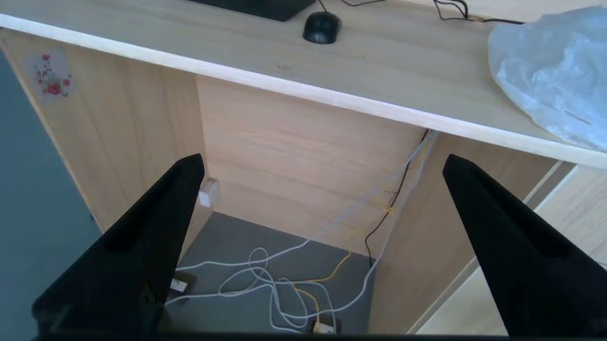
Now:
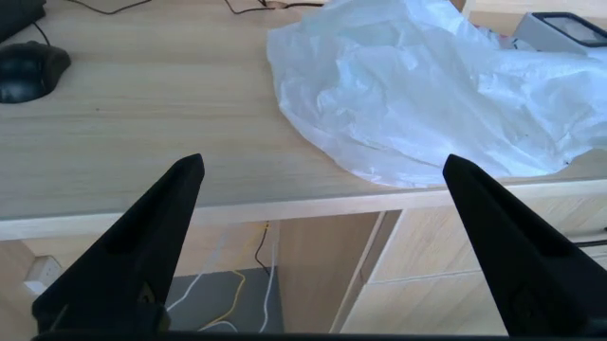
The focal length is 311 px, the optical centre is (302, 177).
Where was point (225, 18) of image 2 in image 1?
[434, 21]
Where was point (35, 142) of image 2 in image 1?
[338, 65]
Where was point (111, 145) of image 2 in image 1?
[381, 76]
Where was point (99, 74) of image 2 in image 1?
[358, 39]
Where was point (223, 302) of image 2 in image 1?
[323, 269]
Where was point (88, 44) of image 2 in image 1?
[344, 21]
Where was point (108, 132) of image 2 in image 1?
[376, 69]
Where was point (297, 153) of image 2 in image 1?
[503, 110]
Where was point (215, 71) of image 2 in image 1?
[435, 52]
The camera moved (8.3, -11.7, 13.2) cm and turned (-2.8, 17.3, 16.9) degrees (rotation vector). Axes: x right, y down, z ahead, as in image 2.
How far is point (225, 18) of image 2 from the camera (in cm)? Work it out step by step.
Match in image 1: (434, 21)
Lens distortion: small
Without the rotation = (434, 21) rotated by (2.8, -17.3, -16.9) degrees = (286, -7)
Disparity in x = 286 - 225 = 61 px
Pixels from centre = 286 - 302 = -16 px
Depth = (focal length · move right - pixels from centre · move ahead) / disparity = (311 · 8.3 - (-16) · 13.2) / 61 = (2581.3 - (-211.2)) / 61 = 2792.5 / 61 = 45.8 cm
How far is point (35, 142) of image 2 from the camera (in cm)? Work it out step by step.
Match in image 1: (338, 65)
Lens distortion: small
Without the rotation = (338, 65) rotated by (2.8, -17.3, -16.9) degrees = (206, 53)
Disparity in x = 206 - 35 = 171 px
Pixels from centre = 206 - 302 = -96 px
Depth = (focal length · move right - pixels from centre · move ahead) / disparity = (311 · 8.3 - (-96) · 13.2) / 171 = (2581.3 - (-1267.2)) / 171 = 3848.5 / 171 = 22.5 cm
